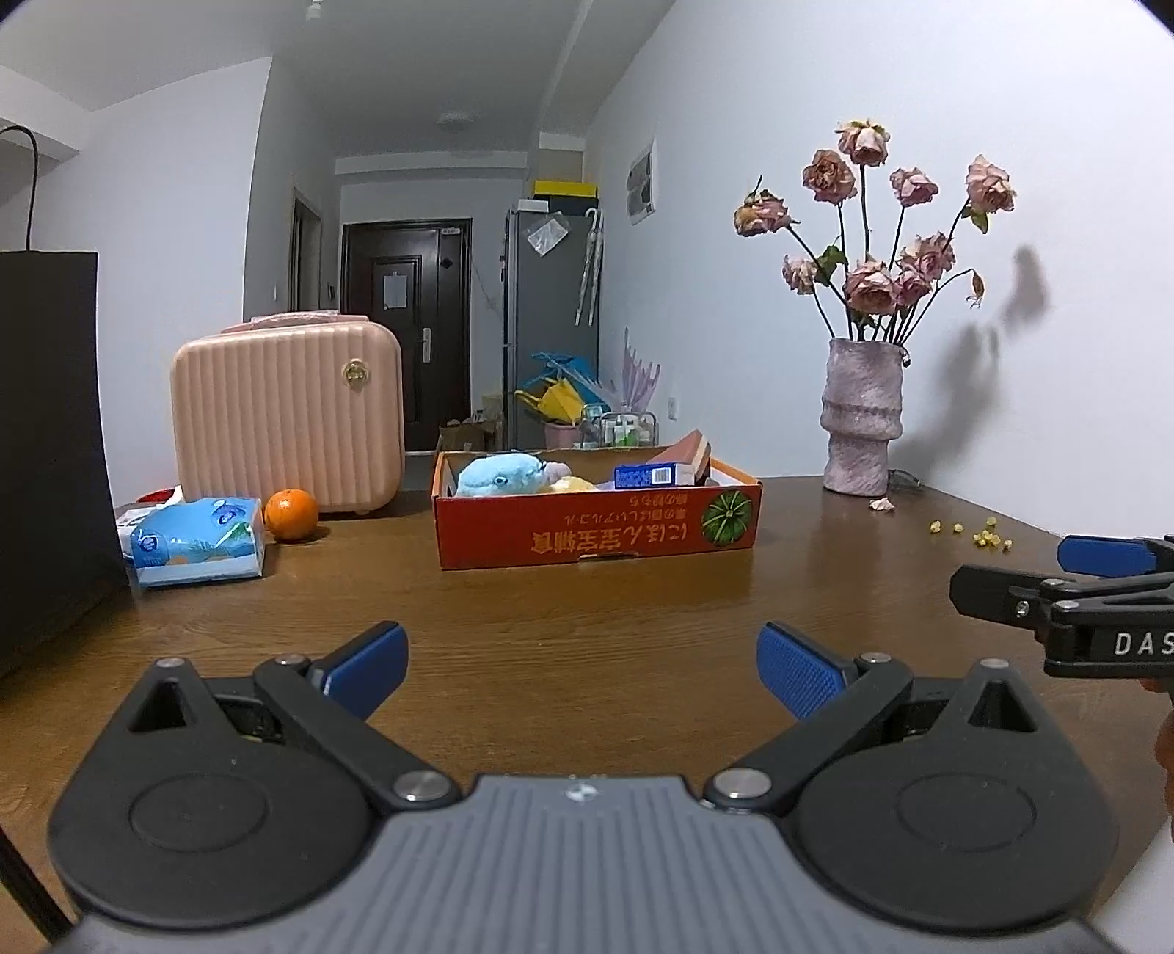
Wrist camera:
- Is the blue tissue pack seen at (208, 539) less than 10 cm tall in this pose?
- yes
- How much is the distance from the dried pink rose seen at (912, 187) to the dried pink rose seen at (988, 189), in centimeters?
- 12.6 cm
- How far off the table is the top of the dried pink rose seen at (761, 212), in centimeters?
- 40.2 cm
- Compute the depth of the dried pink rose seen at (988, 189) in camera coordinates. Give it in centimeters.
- 49.5 cm
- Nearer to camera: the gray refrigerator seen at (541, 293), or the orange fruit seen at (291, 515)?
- the orange fruit
